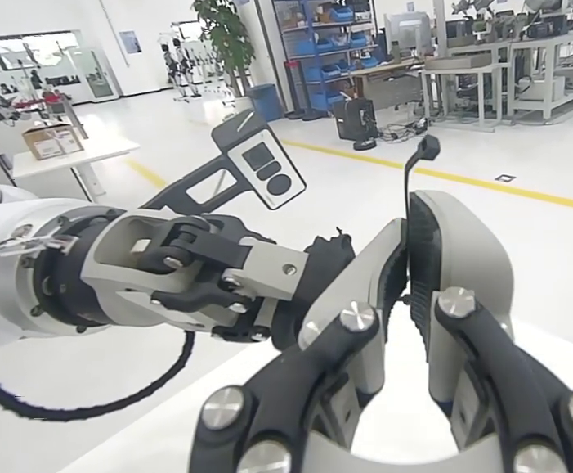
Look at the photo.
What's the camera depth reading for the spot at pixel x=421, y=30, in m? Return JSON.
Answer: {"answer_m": 3.78}
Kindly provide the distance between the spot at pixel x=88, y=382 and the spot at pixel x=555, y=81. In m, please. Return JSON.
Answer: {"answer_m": 4.24}
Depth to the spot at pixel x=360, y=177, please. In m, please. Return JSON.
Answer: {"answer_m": 3.06}
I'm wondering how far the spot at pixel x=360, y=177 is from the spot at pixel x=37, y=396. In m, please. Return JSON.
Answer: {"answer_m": 2.25}
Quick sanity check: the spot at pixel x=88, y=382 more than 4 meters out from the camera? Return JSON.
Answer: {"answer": false}
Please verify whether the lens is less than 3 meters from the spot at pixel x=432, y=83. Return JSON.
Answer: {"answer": false}
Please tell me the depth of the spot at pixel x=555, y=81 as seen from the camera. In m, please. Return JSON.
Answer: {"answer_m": 3.02}
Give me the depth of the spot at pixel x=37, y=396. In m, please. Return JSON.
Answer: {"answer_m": 1.85}
